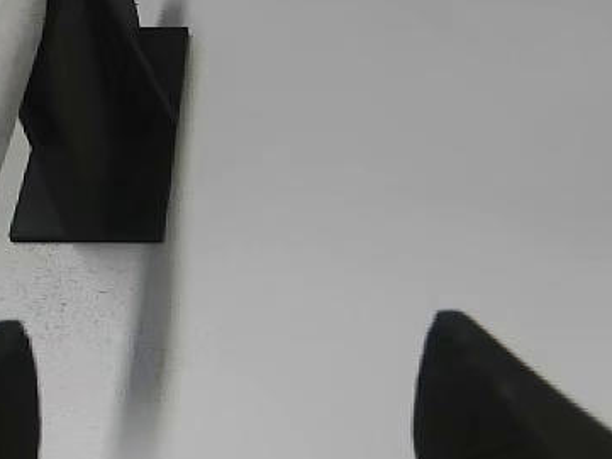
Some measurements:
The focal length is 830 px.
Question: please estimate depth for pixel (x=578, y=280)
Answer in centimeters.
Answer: 40.0 cm

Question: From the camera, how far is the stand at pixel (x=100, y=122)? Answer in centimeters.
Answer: 40.0 cm

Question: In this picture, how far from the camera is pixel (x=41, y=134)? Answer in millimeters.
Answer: 347 mm

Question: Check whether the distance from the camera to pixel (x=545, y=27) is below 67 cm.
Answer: yes

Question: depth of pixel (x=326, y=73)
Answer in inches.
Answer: 18.9 in

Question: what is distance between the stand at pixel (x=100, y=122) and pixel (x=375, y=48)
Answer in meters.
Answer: 0.176 m

